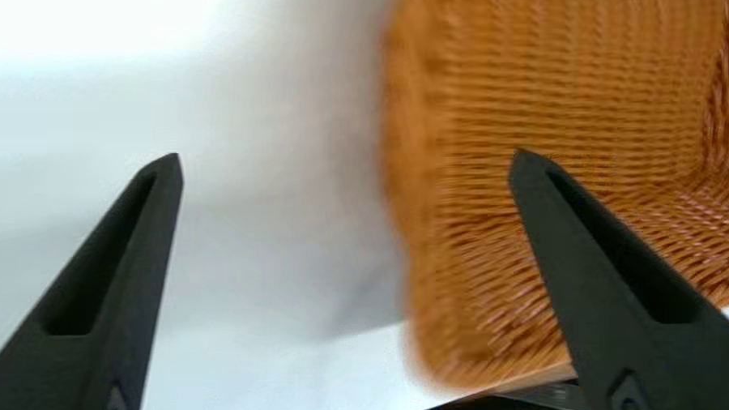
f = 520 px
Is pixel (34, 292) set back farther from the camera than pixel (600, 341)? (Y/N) Y
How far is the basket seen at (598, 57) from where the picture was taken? Depth: 0.296m.
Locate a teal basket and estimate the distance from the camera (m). I can't answer that: there isn't a teal basket in the photo.
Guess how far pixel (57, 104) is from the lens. It's about 0.208m away.
